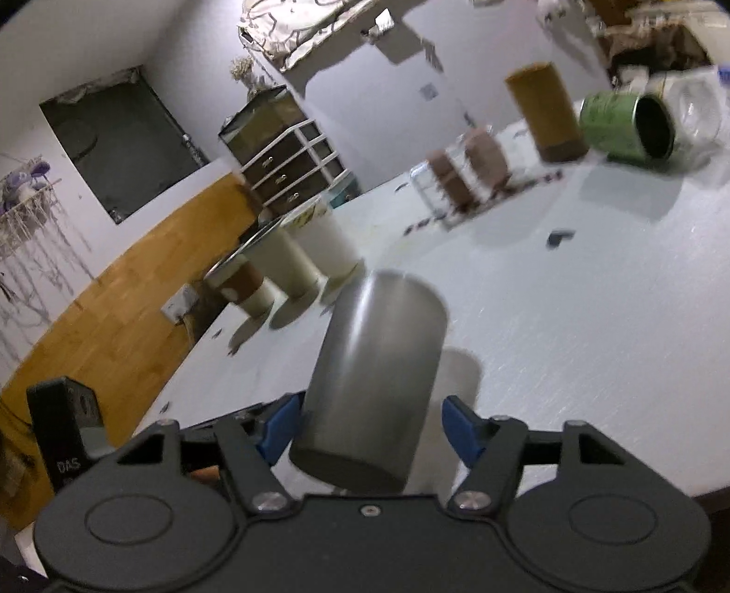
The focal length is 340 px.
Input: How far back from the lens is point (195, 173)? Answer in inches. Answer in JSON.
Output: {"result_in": 55}
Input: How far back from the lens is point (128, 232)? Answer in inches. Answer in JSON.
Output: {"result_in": 43}
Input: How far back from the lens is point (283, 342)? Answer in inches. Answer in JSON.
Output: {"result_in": 15}
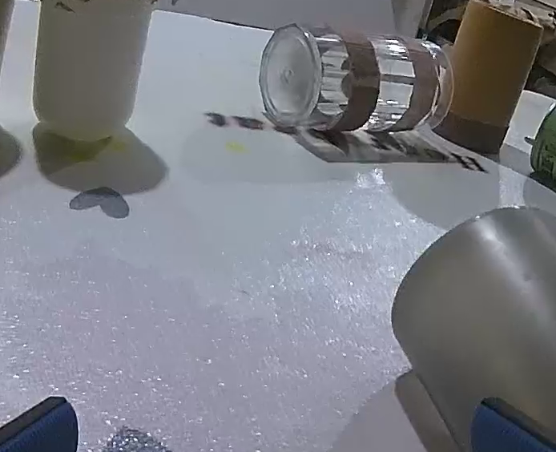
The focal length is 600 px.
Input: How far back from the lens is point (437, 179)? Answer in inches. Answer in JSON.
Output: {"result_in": 16}
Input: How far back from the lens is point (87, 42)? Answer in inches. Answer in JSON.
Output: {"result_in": 11}
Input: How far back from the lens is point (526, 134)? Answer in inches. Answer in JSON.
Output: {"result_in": 23}
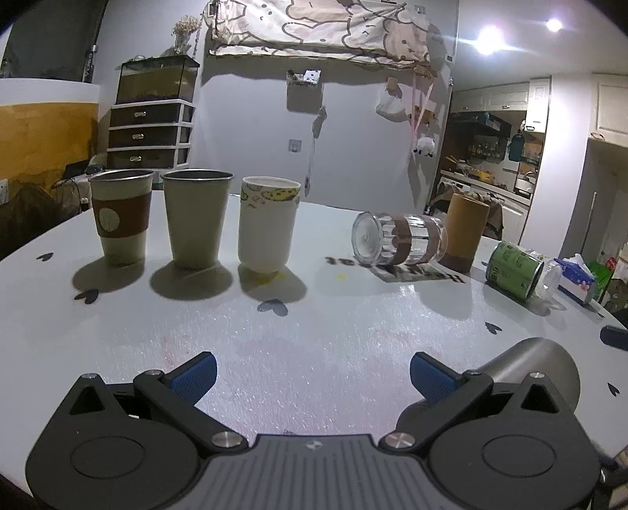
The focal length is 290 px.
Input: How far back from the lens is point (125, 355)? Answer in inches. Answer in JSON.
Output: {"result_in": 7}
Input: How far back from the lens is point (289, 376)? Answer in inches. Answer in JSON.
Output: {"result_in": 8}
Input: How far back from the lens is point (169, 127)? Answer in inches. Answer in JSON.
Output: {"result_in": 34}
